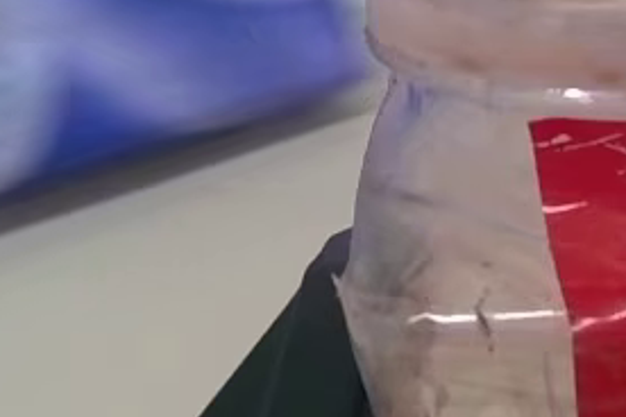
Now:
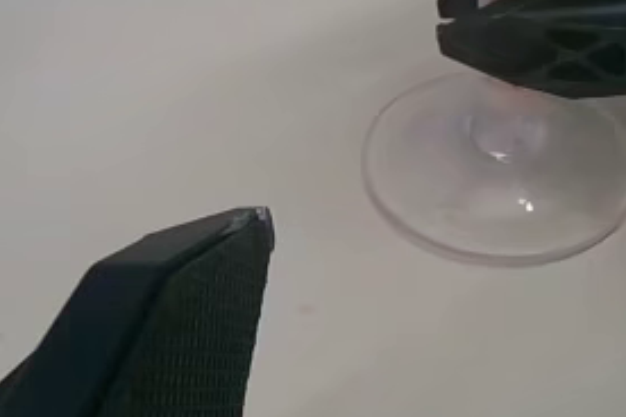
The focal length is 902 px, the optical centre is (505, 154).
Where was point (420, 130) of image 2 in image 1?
out of view
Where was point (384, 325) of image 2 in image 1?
out of view
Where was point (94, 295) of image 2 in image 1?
on the gripper
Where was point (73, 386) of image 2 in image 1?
on the gripper
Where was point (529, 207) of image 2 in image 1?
out of view
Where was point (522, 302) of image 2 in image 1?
out of view
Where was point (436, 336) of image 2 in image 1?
out of view
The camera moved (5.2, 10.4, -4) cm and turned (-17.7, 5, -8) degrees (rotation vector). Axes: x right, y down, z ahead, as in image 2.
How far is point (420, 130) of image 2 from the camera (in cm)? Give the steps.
In image 1: out of view, so can't triangulate
Depth: about 22.3 cm
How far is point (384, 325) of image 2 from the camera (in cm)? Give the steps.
In image 1: out of view, so can't triangulate
Depth: about 18.1 cm
